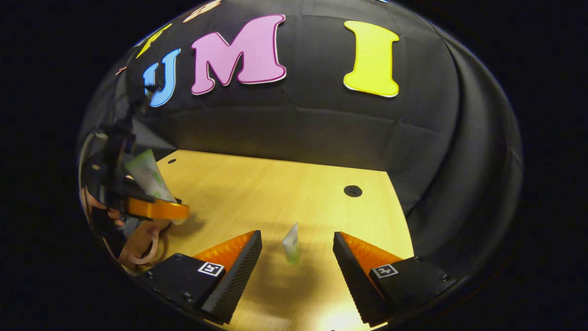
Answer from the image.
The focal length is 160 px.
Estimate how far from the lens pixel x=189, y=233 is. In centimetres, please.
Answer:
26.9 cm
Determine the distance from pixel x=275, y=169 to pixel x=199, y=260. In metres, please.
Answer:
0.467 m
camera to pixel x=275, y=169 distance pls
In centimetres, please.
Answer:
52.9 cm
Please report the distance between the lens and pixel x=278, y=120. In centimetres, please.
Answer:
45.5 cm
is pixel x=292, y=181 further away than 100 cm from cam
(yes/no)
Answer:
no
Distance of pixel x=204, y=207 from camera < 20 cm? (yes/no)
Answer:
no
